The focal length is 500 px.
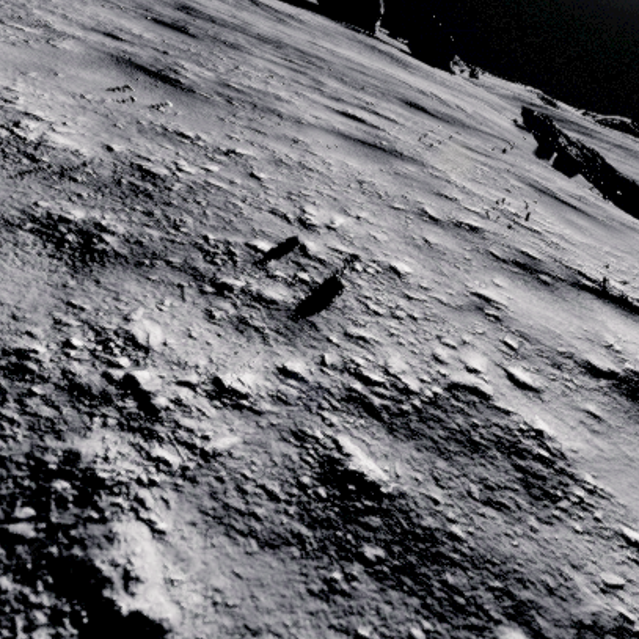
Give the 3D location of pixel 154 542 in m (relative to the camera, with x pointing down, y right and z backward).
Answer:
(0.31, -0.23, -0.81)

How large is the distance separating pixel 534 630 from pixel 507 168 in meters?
5.68

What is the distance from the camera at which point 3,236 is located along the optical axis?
1.39 metres

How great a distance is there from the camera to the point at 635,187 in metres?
9.21

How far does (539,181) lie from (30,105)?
525 centimetres

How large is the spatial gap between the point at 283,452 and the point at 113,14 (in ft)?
22.7

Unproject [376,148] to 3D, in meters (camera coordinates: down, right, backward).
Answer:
(-1.35, 0.45, -3.80)

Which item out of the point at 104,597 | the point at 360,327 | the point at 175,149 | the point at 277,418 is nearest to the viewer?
the point at 104,597

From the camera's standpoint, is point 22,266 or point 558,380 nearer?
point 22,266

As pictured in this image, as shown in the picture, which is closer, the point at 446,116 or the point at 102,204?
the point at 102,204

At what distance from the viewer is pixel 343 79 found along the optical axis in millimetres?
8364

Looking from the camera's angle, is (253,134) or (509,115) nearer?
(253,134)

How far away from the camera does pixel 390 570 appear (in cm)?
85

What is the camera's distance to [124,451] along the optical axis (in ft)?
3.05

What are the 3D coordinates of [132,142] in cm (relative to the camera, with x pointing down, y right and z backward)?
(-80, -81, -228)

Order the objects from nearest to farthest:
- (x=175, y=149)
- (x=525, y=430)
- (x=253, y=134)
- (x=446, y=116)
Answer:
(x=525, y=430), (x=175, y=149), (x=253, y=134), (x=446, y=116)

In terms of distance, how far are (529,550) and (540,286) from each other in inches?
58.5

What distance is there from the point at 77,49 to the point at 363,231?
2.90 metres

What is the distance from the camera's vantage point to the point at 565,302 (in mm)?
2091

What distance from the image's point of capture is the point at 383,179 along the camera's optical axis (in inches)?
119

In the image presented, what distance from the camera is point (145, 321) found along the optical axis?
1.24 m

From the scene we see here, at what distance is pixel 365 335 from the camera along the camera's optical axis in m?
1.43

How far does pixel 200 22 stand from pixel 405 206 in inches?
341
